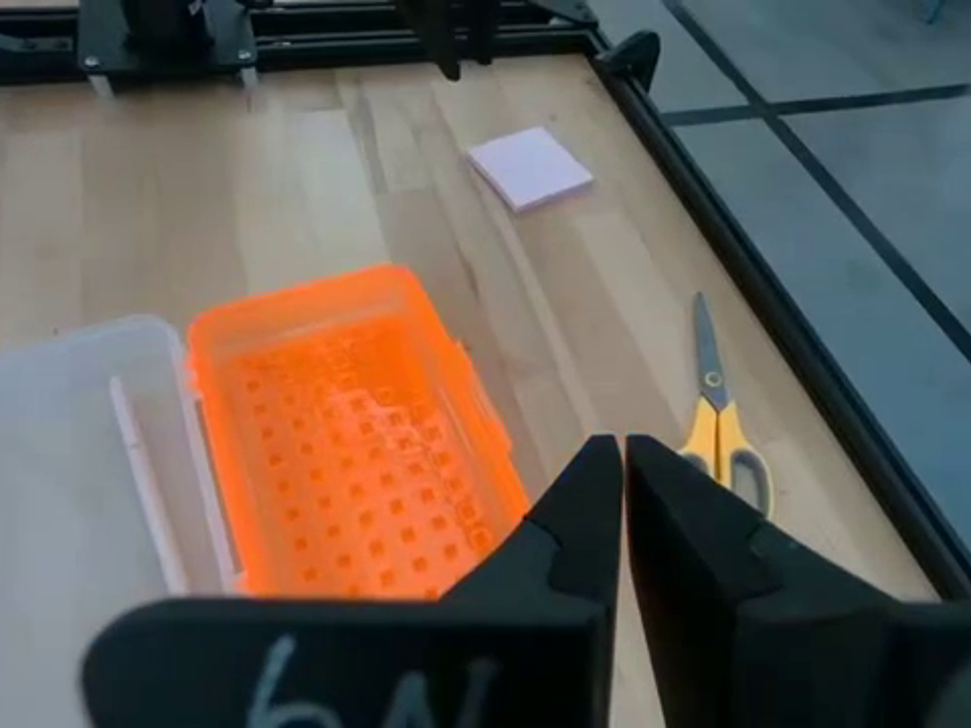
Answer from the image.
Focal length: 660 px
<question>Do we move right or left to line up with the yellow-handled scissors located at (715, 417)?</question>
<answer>right</answer>
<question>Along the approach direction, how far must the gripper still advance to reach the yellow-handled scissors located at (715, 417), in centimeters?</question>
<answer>28.9 centimeters</answer>
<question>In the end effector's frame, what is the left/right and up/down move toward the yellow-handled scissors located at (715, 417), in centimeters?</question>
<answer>9.5 centimeters to the right, 12.5 centimeters down</answer>
